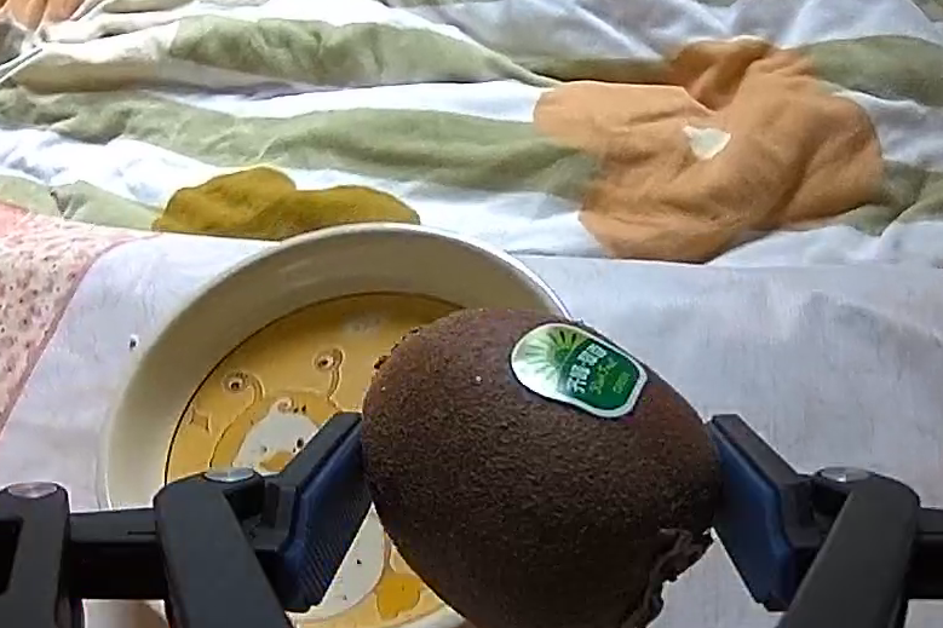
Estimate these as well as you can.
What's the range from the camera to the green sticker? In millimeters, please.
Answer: Approximately 124 millimeters.
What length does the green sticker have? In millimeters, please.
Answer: Approximately 18 millimeters.
